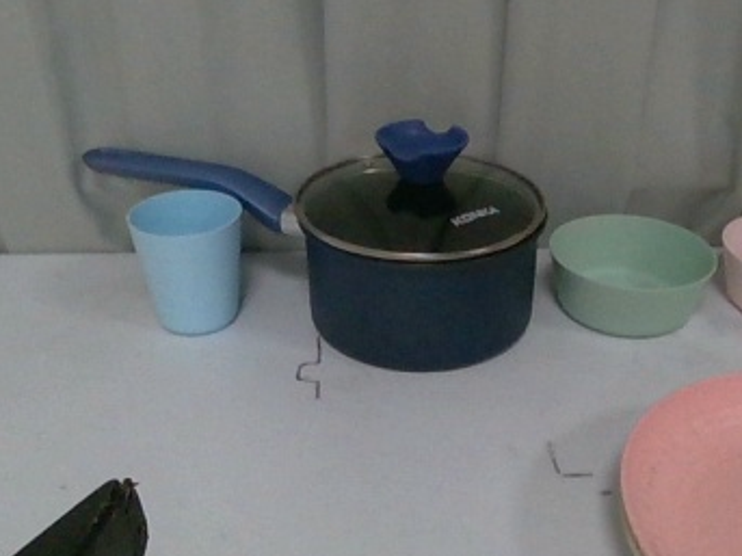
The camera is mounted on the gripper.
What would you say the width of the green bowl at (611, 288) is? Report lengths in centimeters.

11.2

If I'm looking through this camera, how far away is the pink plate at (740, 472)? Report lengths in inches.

18.3

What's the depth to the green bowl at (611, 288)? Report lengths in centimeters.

58.0

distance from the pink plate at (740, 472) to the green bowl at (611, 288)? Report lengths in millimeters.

159

